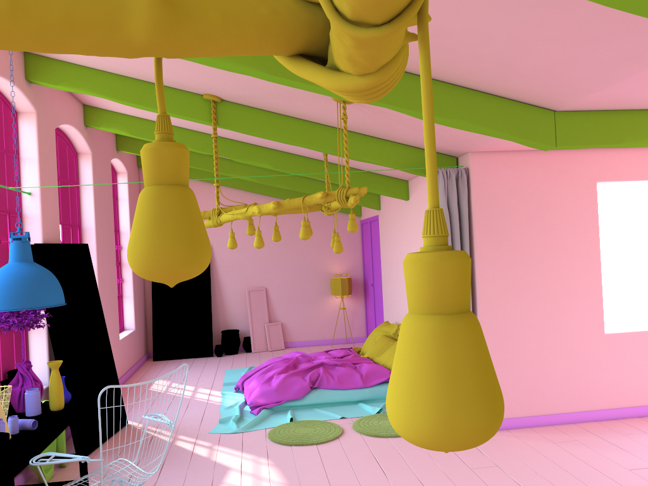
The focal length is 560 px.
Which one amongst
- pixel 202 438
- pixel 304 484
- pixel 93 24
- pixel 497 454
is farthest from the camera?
pixel 202 438

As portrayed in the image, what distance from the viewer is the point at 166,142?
2.22ft

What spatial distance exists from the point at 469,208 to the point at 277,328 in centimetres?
640

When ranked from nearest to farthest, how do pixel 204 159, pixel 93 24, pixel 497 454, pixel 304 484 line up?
pixel 93 24
pixel 304 484
pixel 497 454
pixel 204 159

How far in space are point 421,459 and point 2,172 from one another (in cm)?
488

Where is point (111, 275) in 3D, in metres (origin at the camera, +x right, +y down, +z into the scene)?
(-3.29, 0.40, 8.67)

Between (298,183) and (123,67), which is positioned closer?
(123,67)

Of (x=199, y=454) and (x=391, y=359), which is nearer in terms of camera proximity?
(x=199, y=454)

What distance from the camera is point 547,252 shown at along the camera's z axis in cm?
598

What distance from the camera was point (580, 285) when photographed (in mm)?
6030

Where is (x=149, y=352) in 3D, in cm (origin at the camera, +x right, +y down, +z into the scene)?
(-351, 207, 1126)

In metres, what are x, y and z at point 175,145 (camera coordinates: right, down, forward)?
(-0.18, -0.13, 0.68)

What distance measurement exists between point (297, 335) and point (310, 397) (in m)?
4.60

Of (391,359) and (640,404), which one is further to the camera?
(391,359)

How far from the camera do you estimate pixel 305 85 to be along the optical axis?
400 centimetres

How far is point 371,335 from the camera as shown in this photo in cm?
876

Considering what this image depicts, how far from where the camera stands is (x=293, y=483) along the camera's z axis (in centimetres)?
478

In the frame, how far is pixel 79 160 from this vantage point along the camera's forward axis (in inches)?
312

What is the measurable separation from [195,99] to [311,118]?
122cm

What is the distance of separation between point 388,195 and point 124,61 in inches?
165

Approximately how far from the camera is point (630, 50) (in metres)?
3.08

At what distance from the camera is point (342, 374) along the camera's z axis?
7.31 meters

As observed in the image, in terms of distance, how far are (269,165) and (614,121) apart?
15.6 feet
